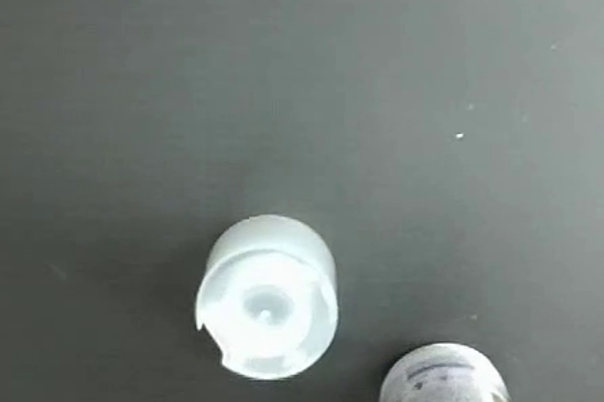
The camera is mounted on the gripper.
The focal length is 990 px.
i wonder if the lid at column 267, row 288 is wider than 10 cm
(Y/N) N
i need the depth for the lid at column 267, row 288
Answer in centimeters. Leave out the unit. 41.1
